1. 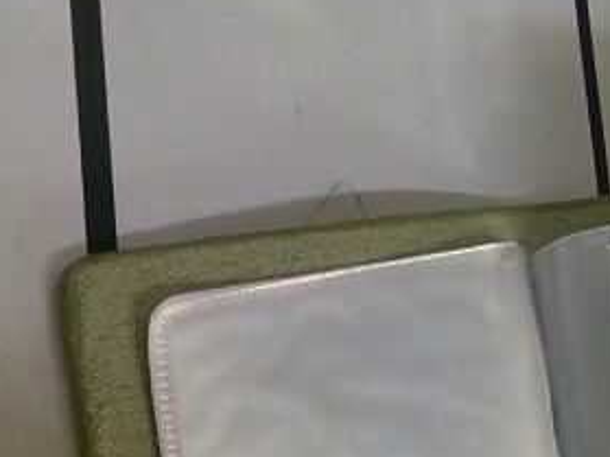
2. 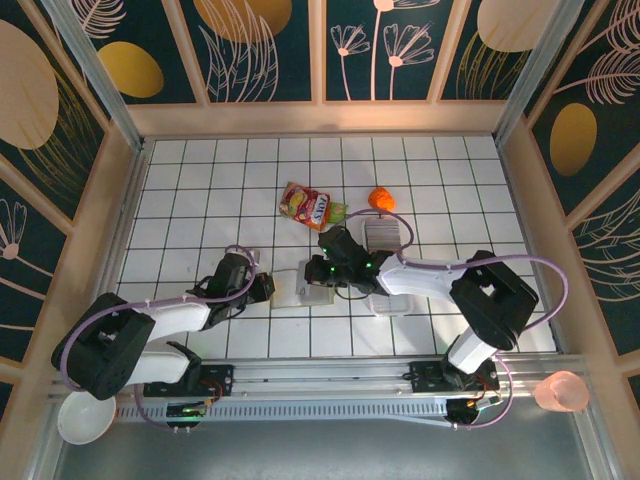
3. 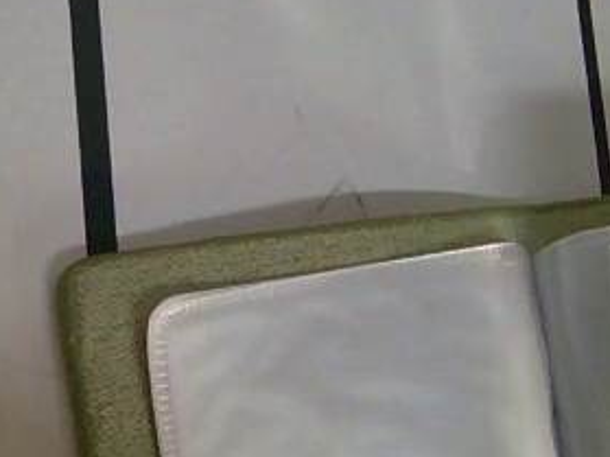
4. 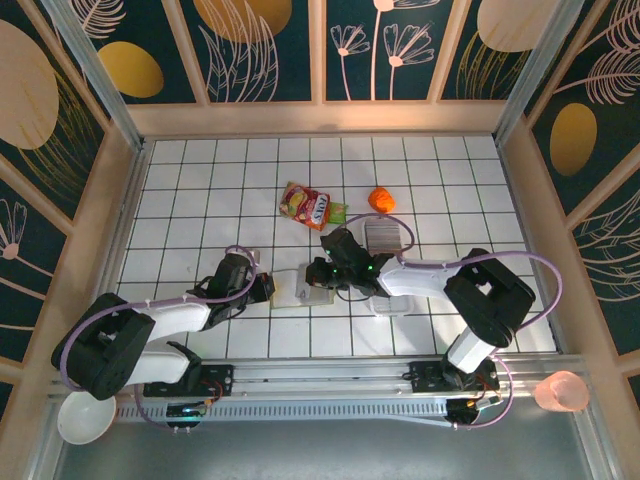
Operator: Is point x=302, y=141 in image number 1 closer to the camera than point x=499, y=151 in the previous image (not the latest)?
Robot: yes
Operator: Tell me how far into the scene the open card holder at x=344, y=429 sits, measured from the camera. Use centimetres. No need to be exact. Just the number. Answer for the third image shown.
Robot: 11
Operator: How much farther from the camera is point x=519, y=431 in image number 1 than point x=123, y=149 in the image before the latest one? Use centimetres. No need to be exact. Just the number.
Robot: 3
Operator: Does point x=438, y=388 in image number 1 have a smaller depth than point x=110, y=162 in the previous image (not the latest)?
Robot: no
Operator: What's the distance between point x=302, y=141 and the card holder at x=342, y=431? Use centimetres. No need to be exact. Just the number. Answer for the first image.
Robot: 4
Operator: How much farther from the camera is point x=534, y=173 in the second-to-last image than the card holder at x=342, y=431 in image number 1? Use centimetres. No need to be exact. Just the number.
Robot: 4
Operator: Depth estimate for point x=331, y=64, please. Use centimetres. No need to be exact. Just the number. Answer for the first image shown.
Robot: 12
